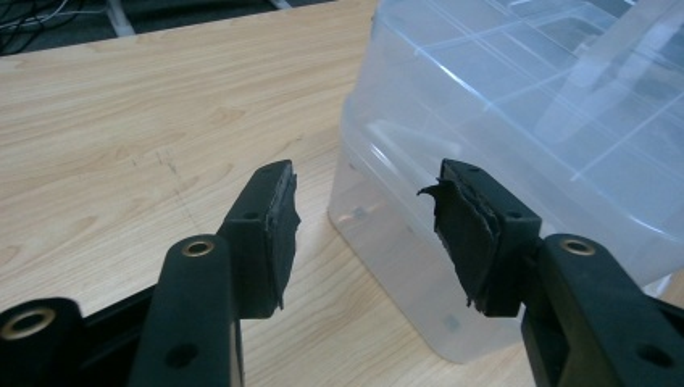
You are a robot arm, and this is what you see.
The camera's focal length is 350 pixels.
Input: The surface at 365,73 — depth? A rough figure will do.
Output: ~8 inches
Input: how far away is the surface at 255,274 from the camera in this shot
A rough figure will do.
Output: ~3 inches
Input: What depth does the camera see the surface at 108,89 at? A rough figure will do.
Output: ~14 inches
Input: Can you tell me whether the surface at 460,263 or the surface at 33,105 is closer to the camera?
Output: the surface at 460,263
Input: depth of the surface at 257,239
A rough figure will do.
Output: ~3 inches
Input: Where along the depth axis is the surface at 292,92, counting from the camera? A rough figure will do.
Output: ~16 inches
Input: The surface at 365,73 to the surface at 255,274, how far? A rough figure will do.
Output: ~6 inches
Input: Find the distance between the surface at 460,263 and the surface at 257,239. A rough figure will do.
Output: ~2 inches
